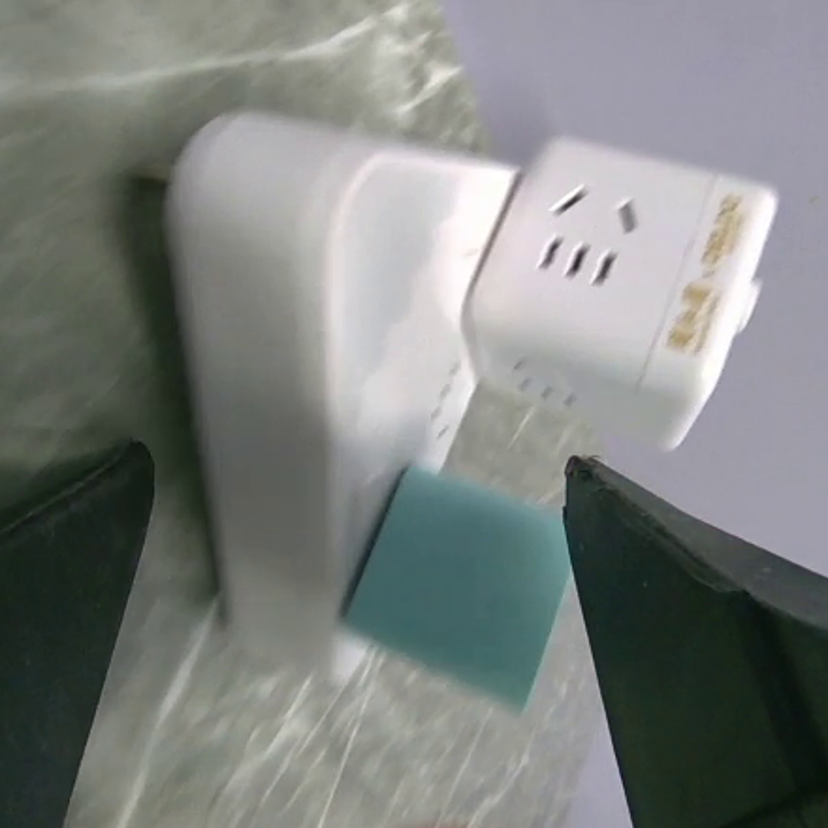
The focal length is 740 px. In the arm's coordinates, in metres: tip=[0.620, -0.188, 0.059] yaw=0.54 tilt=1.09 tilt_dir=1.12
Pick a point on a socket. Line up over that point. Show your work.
Socket: pixel (283, 377)
Spot straight below the gripper: (353, 468)
Offset right in the image ~ -0.014 m
Offset up in the image ~ 0.023 m
Image right, in the arm's axes = (cos(yaw), sin(yaw)) = (cos(0.54), sin(0.54)) = (0.858, 0.514)
Image up, in the arm's axes = (-sin(yaw), cos(yaw)) = (-0.514, 0.858)
Move = offset right * image right + offset up * image up = -0.014 * (0.858, 0.514) + 0.023 * (-0.514, 0.858) = (-0.024, 0.013) m
Target = tip + move = (0.620, -0.188) + (-0.024, 0.013) = (0.596, -0.175) m
Length of the move = sqrt((-0.024)**2 + 0.013**2) = 0.027 m
Lined up to begin with (within 0.02 m)? 0.027 >= 0.02, so no
